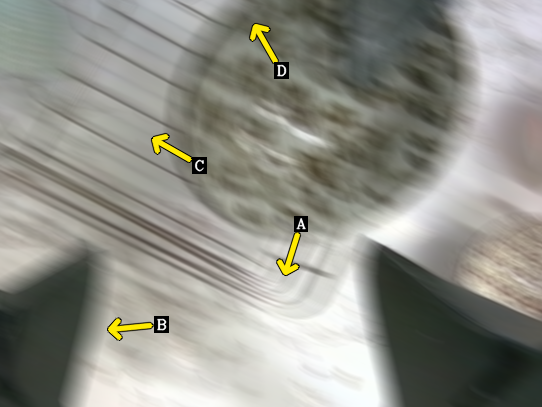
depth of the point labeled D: 0.193 m
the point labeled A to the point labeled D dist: 0.216 m
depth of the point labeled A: 0.367 m
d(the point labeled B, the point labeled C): 0.150 m
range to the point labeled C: 0.361 m
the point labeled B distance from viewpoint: 0.343 m
